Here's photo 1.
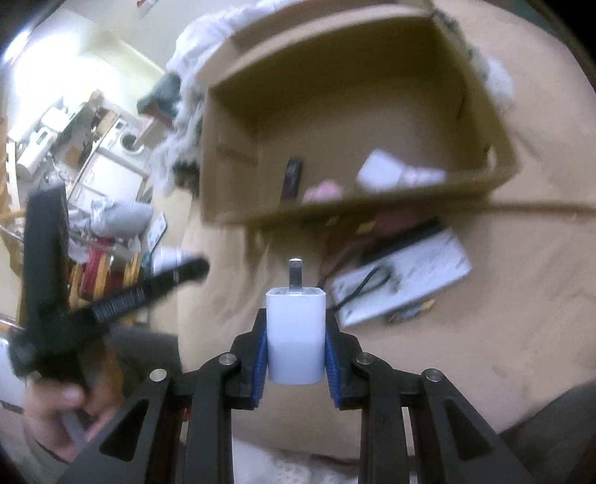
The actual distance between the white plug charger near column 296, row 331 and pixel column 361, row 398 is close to 4 cm.
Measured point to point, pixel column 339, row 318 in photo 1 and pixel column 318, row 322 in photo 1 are 10 cm apart.
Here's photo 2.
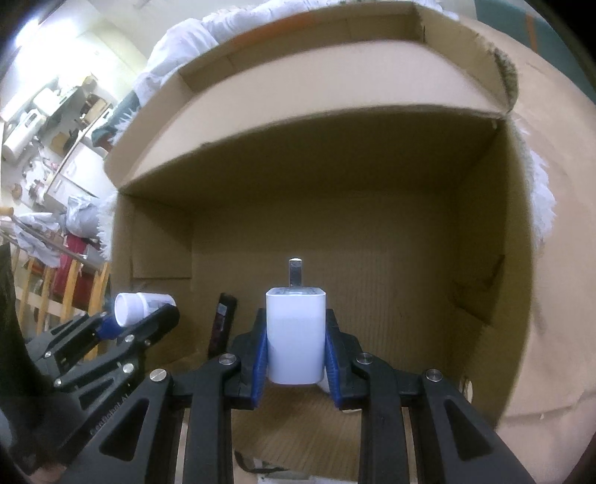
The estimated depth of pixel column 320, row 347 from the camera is 10 cm.
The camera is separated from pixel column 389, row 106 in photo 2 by 8 cm.
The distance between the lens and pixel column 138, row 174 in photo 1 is 219 cm.
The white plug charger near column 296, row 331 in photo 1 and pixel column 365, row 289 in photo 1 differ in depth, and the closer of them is the white plug charger near column 296, row 331 in photo 1.
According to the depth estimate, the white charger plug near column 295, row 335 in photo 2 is 10 cm from the camera.
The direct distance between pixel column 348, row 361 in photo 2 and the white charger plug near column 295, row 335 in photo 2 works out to 3 cm.
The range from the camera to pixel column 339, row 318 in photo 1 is 20 cm.
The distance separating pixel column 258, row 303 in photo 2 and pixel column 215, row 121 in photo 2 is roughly 16 cm.
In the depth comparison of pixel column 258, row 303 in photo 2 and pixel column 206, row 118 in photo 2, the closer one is pixel column 206, row 118 in photo 2.
